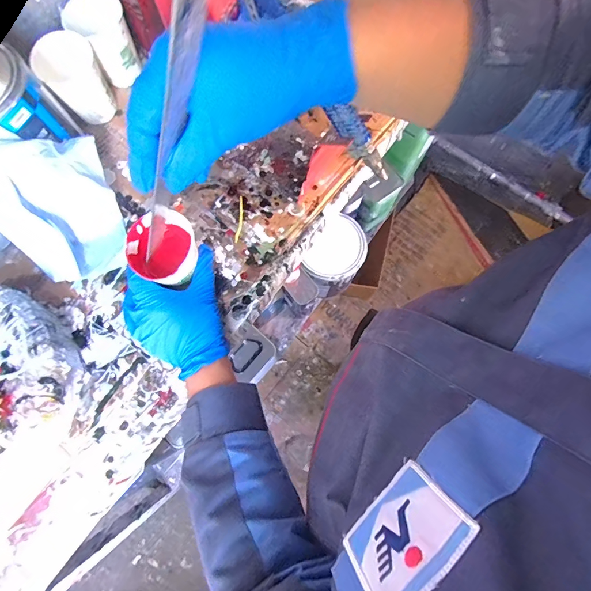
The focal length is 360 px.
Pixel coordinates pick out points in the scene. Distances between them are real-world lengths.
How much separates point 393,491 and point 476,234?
139.1cm

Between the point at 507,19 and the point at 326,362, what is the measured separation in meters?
1.161

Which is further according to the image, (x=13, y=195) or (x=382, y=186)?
(x=382, y=186)

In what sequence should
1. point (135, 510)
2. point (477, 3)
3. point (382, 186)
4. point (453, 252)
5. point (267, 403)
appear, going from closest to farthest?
point (477, 3) → point (135, 510) → point (382, 186) → point (267, 403) → point (453, 252)

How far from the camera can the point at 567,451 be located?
0.165 meters

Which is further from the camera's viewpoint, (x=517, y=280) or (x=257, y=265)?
(x=257, y=265)

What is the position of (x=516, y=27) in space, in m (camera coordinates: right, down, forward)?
(0.129, -0.156, 0.213)

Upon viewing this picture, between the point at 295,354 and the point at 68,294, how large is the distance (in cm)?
93.1

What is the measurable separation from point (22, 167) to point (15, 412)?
0.830 feet

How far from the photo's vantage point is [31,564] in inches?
15.56

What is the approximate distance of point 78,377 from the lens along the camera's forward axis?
16.39 inches

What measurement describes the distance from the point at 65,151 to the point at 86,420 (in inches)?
12.04

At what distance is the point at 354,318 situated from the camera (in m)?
1.352

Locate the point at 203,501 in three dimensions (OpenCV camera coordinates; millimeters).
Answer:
(-77, 172, 304)

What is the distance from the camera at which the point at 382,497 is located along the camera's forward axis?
21.6 centimetres

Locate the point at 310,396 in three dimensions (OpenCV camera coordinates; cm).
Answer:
(5.1, 35.2, 127.8)

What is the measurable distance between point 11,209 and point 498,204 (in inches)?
59.08

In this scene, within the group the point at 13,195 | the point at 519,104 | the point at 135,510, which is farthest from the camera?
the point at 135,510

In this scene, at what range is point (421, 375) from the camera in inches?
10.26

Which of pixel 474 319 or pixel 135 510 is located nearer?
pixel 474 319

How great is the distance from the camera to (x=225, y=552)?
0.279m

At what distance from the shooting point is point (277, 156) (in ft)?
1.612

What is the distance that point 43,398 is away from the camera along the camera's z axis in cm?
35.8
